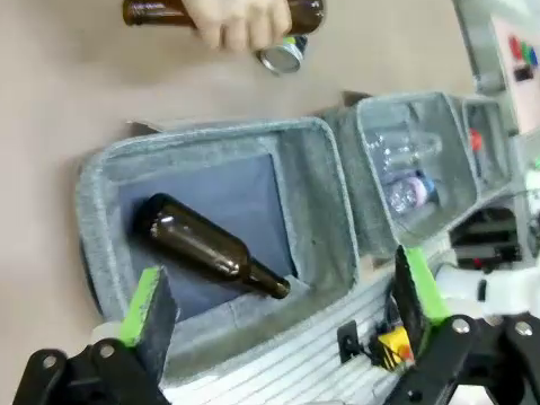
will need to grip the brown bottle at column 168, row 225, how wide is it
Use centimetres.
4.8 centimetres
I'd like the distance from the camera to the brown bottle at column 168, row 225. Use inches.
14.5 inches
